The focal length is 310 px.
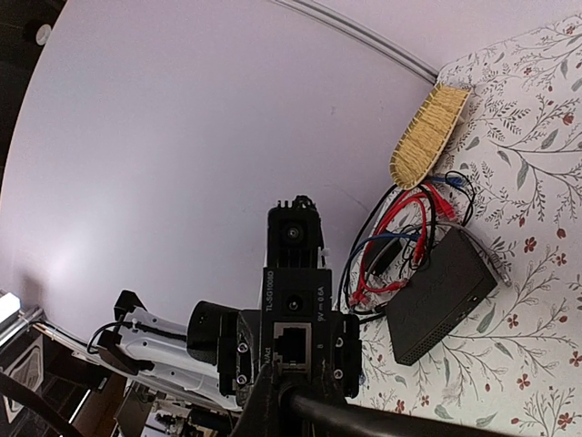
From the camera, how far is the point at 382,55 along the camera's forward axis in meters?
0.632

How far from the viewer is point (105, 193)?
0.636 m

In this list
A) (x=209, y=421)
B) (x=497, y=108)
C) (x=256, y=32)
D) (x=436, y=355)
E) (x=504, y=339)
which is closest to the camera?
(x=504, y=339)

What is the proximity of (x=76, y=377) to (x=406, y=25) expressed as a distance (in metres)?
1.245

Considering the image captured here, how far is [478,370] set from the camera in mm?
248

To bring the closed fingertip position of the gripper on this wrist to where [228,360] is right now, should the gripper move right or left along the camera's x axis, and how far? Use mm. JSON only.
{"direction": "left", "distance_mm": 46}

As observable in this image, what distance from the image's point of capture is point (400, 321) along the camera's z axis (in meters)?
0.381

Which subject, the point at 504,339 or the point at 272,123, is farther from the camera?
the point at 272,123

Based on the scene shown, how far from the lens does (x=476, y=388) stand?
9.41 inches

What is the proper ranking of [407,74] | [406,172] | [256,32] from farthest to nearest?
1. [407,74]
2. [256,32]
3. [406,172]

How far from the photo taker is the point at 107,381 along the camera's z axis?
736 mm

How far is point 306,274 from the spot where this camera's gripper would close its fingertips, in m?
0.036

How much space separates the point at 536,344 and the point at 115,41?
89.8 cm

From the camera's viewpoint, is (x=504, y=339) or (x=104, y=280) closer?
(x=504, y=339)

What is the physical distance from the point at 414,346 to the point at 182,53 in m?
0.698

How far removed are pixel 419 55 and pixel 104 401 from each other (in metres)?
6.492

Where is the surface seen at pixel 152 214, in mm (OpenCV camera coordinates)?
(-320, -7, 658)

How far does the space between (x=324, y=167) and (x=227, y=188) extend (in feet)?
0.708

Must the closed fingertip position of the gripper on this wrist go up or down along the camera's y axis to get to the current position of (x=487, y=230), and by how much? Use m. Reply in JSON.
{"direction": "up", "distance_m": 0.037}

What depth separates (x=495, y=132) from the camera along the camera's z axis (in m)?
0.362

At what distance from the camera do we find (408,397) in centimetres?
32.5

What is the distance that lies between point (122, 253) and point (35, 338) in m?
3.467

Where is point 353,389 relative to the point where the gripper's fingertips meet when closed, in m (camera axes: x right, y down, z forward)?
(0.041, 0.067, 0.097)

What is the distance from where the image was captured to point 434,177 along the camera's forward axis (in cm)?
46.9

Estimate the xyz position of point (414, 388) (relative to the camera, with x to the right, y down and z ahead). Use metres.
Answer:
(0.150, 0.210, 0.323)

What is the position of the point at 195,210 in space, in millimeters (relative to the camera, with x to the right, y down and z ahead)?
(-215, -15, 666)
